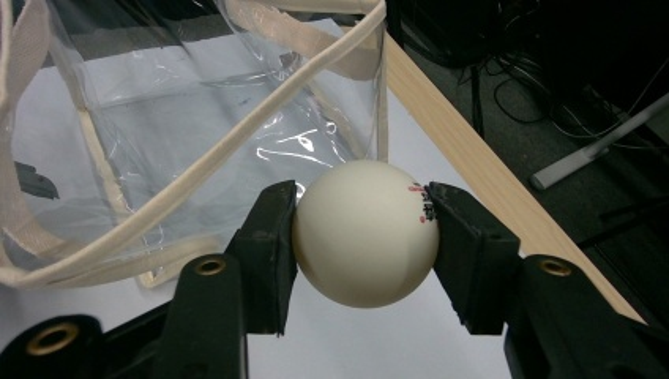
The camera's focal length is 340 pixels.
- How far off is the white ball at column 365, row 234 from the spot at pixel column 384, row 343? Report lengths in millimetres.
- 251 millimetres
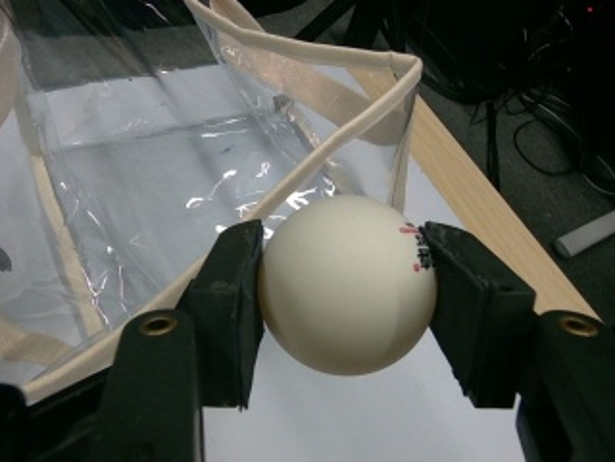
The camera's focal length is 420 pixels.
- How far off is the white ball at column 346, row 285 from the spot at pixel column 396, row 149? Report lengths in millimetres.
- 192 millimetres
